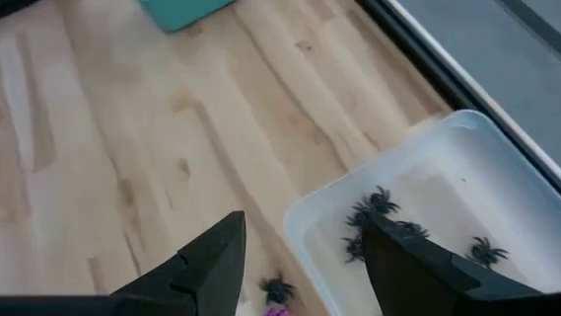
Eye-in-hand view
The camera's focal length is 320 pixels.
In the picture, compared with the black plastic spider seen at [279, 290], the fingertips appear higher.
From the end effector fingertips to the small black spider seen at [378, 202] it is 20.9 centimetres.
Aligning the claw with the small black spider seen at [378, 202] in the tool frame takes 8.2 centimetres right and 7.4 centimetres down.
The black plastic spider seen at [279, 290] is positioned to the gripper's left.
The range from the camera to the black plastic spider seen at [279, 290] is 28.4 centimetres.
